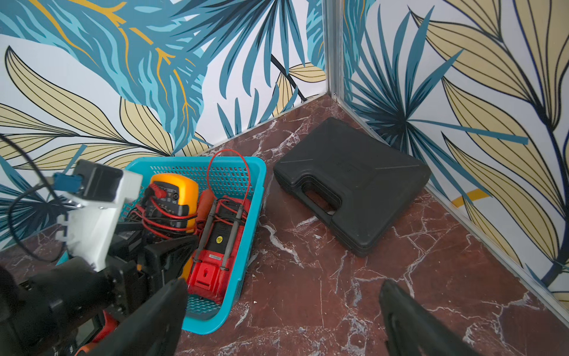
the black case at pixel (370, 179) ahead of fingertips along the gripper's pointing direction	252 millimeters
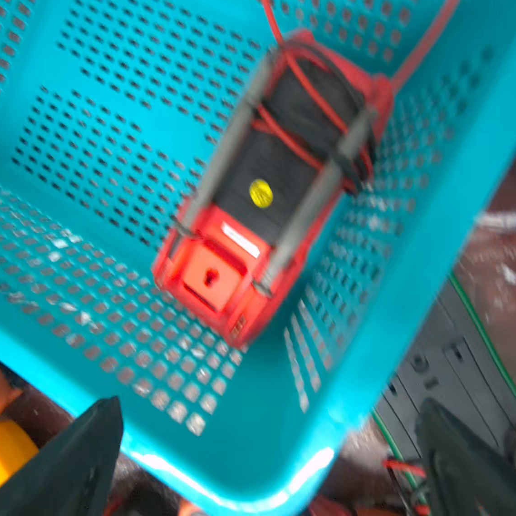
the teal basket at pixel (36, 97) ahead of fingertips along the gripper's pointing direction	219 millimeters
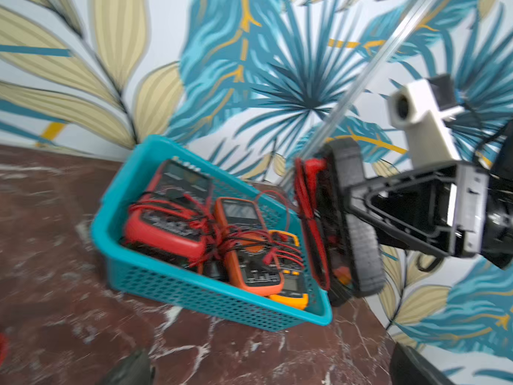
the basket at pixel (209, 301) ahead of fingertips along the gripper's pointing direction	198 millimeters
